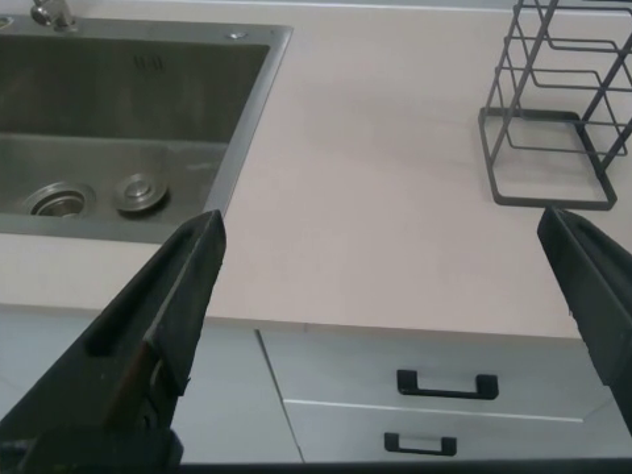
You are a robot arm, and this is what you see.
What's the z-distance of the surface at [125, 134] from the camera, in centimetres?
about 73.1 cm
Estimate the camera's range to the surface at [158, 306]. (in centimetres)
about 9.1 cm
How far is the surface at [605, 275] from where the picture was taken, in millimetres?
about 93 mm
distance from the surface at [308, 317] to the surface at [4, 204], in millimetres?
about 585 mm
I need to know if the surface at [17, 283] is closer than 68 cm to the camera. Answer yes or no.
yes
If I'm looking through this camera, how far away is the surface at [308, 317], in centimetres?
about 31.0 cm
